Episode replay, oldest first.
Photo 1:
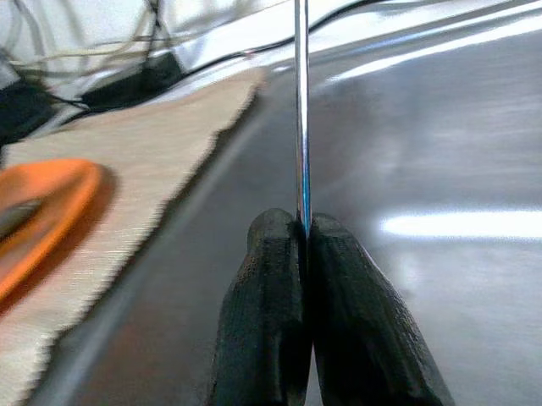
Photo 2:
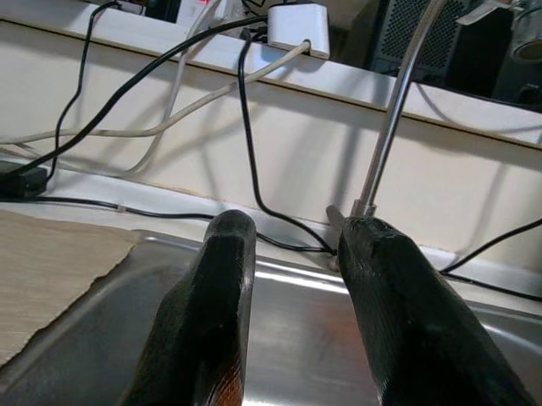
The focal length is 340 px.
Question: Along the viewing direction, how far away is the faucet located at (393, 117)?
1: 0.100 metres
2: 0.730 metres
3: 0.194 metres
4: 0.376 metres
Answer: 4

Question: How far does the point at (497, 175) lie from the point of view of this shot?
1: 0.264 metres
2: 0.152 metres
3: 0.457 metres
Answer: 3

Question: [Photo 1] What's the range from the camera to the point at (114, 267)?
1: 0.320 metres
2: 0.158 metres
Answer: 2

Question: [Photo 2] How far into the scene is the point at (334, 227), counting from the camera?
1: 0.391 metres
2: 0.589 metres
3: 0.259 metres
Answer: 1

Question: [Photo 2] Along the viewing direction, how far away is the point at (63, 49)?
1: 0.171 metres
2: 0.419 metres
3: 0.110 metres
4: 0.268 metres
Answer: 2

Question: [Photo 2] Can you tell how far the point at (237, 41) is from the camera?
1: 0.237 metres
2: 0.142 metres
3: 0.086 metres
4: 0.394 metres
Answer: 4

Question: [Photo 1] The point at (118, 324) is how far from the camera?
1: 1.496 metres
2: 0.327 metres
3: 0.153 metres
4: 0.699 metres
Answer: 3

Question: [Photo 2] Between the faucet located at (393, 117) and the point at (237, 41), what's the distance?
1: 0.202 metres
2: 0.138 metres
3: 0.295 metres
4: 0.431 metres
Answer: 1

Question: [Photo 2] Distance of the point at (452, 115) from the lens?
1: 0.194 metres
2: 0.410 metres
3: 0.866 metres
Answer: 2

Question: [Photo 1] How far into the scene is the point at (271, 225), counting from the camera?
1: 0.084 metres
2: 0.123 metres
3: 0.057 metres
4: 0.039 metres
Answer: 1

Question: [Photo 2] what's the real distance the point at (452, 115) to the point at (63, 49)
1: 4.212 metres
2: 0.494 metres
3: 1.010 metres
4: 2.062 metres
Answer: 2

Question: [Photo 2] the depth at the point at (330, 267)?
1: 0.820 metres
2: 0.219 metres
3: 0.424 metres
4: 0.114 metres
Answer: 3

